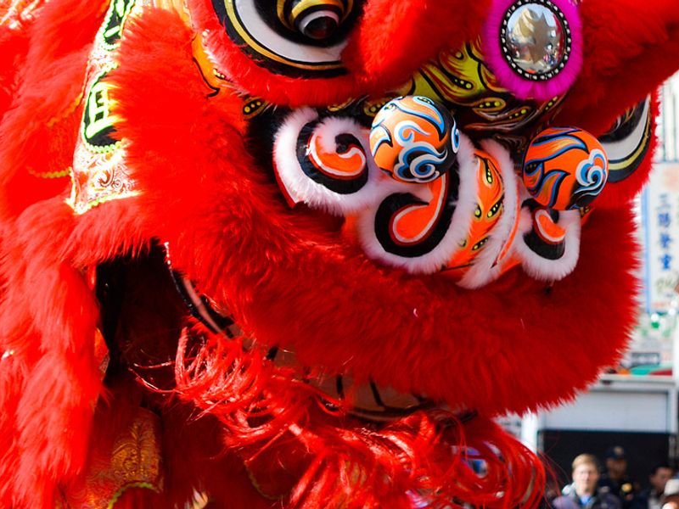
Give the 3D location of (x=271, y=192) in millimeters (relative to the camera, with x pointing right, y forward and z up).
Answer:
(-127, 2677, 116)

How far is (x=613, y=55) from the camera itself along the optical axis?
2748mm

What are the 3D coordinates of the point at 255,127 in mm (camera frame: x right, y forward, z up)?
(-157, 2713, 238)

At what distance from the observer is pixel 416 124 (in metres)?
2.53

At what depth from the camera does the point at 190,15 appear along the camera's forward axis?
2.75 metres

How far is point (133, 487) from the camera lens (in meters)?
2.92

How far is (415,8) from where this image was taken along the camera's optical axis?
8.27 feet

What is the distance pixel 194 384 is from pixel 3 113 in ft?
2.80

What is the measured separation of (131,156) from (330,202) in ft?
1.25

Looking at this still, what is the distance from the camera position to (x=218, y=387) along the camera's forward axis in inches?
107

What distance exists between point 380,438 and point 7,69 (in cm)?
127

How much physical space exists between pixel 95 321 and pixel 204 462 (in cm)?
39

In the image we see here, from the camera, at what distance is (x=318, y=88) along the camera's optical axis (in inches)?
104

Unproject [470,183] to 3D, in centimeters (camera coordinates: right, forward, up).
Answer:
(24, 264, 13)

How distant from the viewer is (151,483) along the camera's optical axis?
2.94 m

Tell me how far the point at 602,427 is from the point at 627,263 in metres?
9.66

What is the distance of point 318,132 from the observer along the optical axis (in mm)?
2623

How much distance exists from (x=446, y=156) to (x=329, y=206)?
9.3 inches
